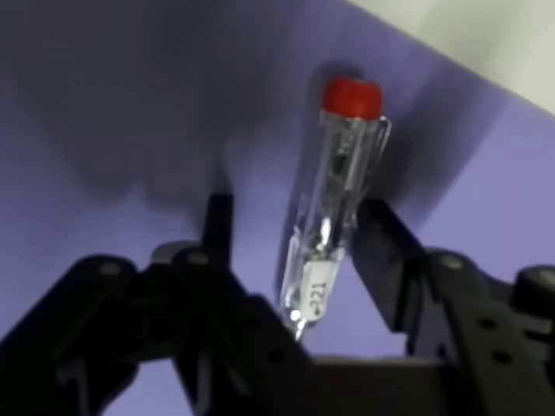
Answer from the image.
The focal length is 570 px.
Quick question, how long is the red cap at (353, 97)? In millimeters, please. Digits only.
14
